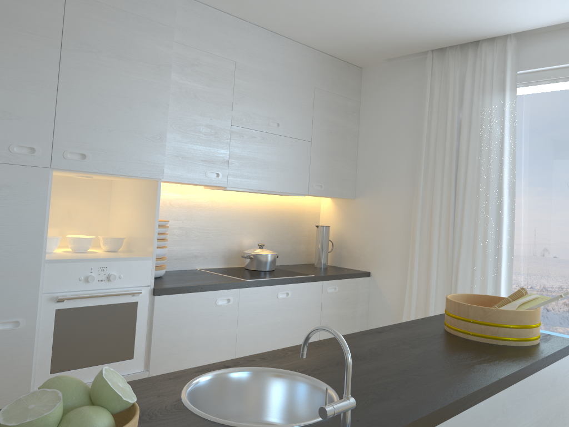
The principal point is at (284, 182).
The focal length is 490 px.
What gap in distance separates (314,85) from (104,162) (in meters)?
1.93

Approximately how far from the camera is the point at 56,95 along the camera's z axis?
7.60 feet

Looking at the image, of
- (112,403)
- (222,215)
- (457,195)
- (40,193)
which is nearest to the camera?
(112,403)

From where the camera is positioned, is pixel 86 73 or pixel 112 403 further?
pixel 86 73

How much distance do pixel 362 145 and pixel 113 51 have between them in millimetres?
2354

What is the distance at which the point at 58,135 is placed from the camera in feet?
7.62

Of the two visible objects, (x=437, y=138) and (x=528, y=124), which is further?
(x=437, y=138)

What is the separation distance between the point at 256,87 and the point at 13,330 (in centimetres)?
210

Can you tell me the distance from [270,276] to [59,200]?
4.73 ft

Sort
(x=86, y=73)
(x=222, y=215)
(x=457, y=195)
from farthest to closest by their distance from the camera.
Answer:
(x=222, y=215), (x=457, y=195), (x=86, y=73)

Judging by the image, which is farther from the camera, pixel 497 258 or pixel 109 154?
pixel 497 258

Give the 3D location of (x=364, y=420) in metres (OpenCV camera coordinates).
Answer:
(0.19, 0.55, 1.14)

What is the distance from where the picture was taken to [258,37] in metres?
3.47

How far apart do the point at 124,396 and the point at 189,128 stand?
94.8 inches

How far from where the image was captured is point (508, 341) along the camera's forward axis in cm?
192

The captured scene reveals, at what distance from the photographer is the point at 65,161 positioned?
235 cm

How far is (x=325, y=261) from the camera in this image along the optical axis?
421cm

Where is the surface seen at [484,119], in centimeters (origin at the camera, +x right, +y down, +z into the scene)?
(139, -44, 342)

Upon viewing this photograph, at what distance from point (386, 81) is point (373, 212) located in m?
1.10

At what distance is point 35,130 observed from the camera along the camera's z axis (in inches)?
88.6

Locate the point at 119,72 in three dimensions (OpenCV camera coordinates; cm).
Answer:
(-85, -57, 254)

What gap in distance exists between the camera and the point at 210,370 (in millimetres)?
1417

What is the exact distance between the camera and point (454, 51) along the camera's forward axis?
144 inches
